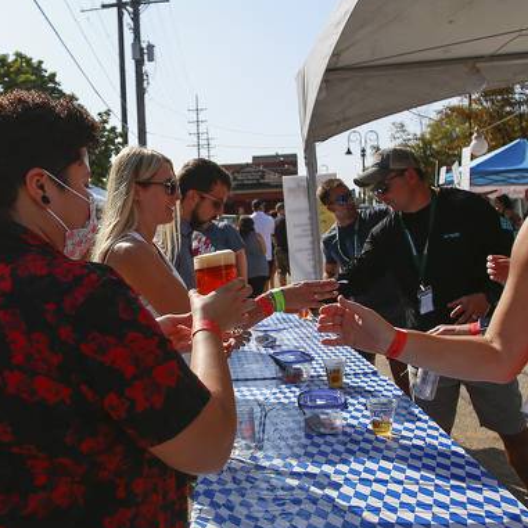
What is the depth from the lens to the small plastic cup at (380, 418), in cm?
241.6
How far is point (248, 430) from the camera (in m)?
2.291
